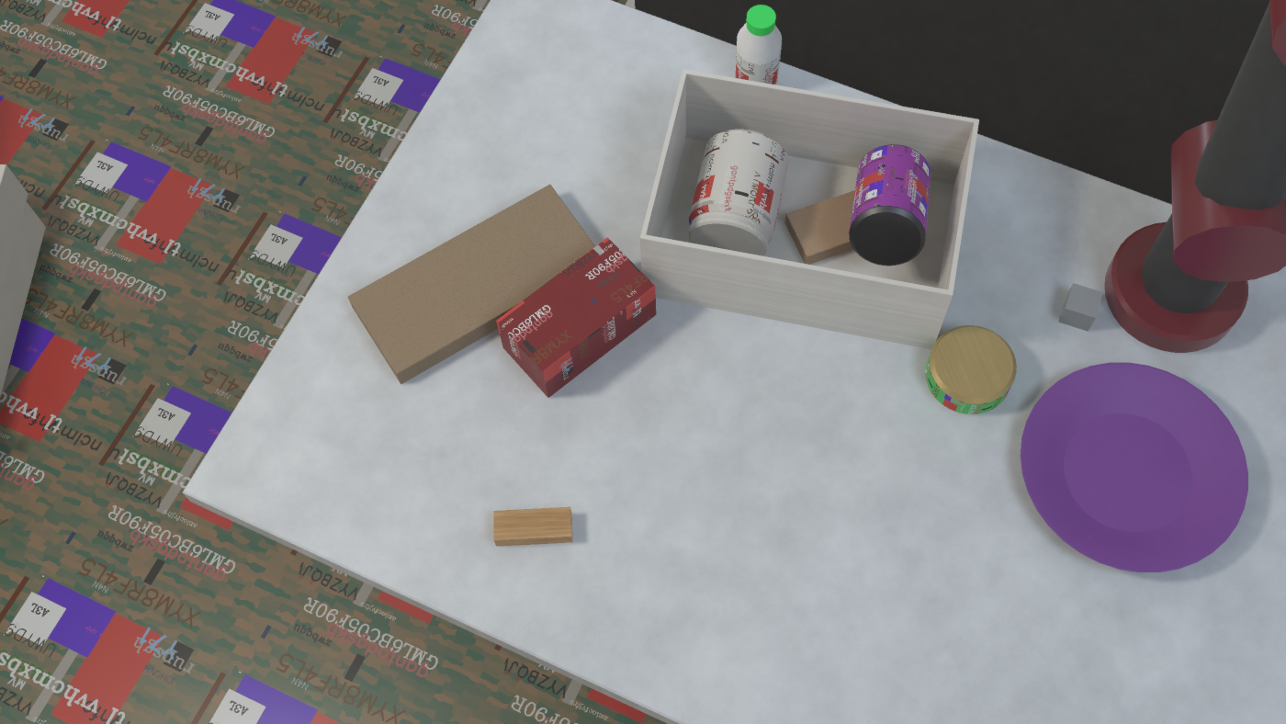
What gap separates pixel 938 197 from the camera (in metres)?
1.573

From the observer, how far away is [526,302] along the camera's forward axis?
4.798 feet

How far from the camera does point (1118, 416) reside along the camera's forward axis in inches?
57.63

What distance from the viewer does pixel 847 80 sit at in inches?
86.12

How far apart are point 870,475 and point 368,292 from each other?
536mm

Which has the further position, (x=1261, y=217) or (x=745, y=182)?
(x=745, y=182)

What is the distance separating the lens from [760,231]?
148.1cm

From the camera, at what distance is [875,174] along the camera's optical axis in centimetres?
147.0

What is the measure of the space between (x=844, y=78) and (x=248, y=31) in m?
1.171

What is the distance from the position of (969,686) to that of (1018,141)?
101.6 centimetres

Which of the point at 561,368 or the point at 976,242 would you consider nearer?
the point at 561,368

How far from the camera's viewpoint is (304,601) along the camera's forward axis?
2.277 m

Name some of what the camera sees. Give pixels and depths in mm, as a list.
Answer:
- can (890, 205): 1426 mm
- block (533, 526): 1414 mm

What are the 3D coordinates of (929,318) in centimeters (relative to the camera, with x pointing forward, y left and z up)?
(144.5, -27.8, 4.2)

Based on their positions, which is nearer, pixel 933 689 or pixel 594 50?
pixel 933 689

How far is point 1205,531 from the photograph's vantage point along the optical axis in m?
1.400

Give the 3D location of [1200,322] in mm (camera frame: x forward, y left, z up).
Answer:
(1471, -550, 39)

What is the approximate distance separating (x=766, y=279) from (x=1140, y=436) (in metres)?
0.397
